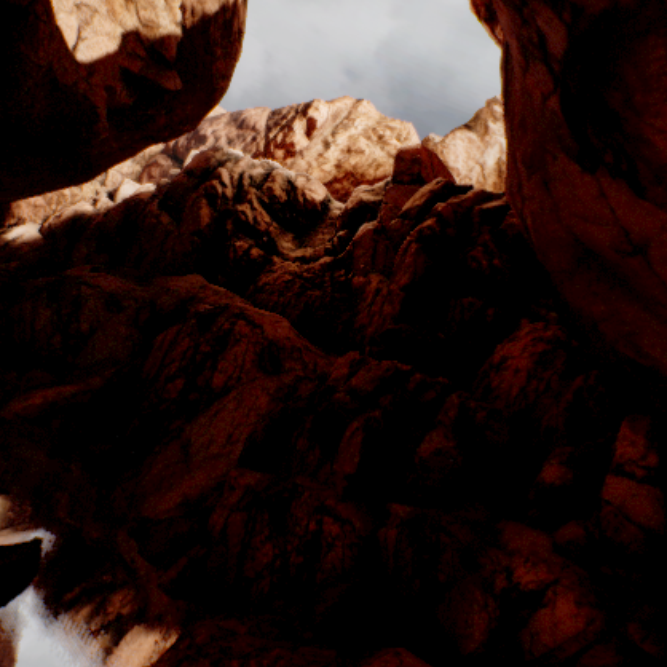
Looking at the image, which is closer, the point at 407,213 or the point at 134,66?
the point at 134,66

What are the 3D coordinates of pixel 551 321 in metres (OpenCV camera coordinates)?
(9.22, -0.69, 22.24)

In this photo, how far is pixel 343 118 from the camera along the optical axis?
41.6 m

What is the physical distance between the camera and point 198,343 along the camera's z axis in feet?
71.9

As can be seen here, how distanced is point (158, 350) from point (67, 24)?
14.6 m

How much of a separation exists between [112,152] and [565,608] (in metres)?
20.0

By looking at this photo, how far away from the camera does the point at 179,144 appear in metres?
41.1

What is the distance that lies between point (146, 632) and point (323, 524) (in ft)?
15.2

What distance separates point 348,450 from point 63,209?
32713 mm

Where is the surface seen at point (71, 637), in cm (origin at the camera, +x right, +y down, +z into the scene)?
(-562, 634, 1168)

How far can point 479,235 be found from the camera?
81.5 ft

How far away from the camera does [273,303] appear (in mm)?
27750

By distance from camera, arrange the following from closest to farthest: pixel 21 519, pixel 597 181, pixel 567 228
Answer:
pixel 597 181
pixel 567 228
pixel 21 519

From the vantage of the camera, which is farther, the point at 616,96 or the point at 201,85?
the point at 201,85

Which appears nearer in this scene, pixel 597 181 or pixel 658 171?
pixel 658 171

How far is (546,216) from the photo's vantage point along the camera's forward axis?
1012 centimetres

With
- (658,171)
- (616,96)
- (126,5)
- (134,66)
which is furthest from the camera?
(134,66)

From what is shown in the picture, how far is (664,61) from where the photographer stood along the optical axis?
4.98m

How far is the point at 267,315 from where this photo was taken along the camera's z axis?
2292 centimetres

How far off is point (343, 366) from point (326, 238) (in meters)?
17.0

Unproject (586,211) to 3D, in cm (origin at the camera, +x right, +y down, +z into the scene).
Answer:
(436, -217, 879)

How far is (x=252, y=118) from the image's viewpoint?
1566 inches

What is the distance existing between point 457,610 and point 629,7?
36.0 ft
